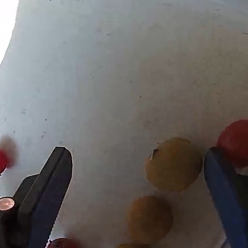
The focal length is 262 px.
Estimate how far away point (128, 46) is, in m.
0.152
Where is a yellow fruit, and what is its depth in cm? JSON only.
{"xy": [173, 164], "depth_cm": 12.4}
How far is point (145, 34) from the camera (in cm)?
14.9
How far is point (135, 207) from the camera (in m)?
0.132
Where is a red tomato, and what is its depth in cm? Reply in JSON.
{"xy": [240, 142], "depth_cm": 11.5}
